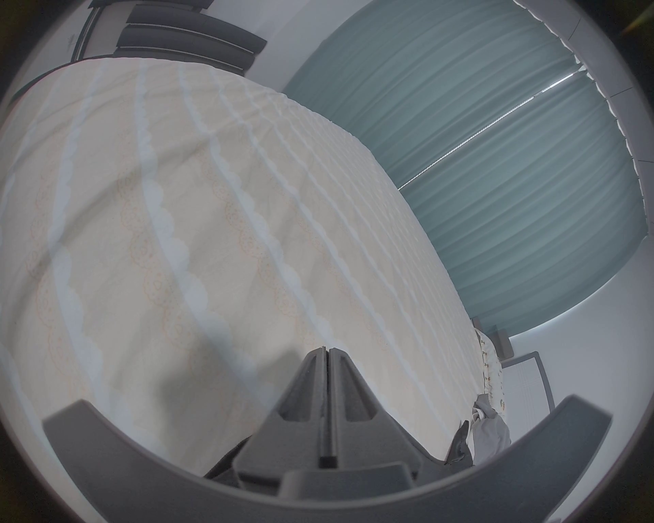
Input: Let me know the depth of point (257, 247). (in millimeters) Leave out the unit.
Output: 147
Input: distance camera point (212, 153)
(in millimeters) Leave out the unit.
Output: 152
Input: Now find how far point (212, 153) is from point (455, 273). (in millimeters) Leave out the unit.
Output: 1657
